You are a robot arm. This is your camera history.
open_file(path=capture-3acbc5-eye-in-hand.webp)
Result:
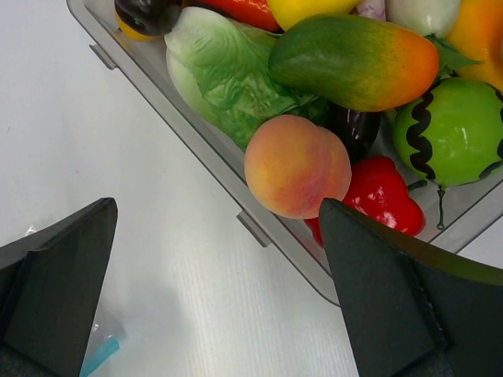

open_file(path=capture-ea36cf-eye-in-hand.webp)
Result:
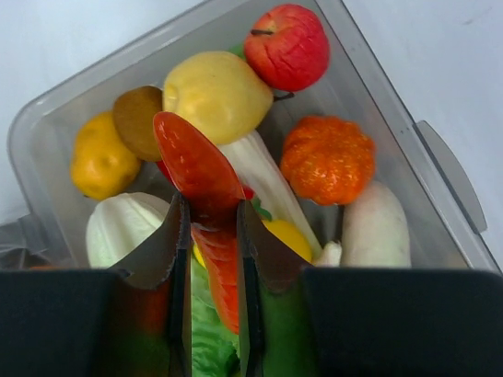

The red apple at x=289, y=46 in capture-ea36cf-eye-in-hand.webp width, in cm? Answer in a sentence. The red apple at x=289, y=46 in capture-ea36cf-eye-in-hand.webp has a width of 6.3 centimeters.
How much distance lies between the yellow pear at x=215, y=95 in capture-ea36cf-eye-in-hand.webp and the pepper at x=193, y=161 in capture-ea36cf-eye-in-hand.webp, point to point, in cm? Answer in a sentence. Taking depth into account, the yellow pear at x=215, y=95 in capture-ea36cf-eye-in-hand.webp and the pepper at x=193, y=161 in capture-ea36cf-eye-in-hand.webp are 13.8 centimeters apart.
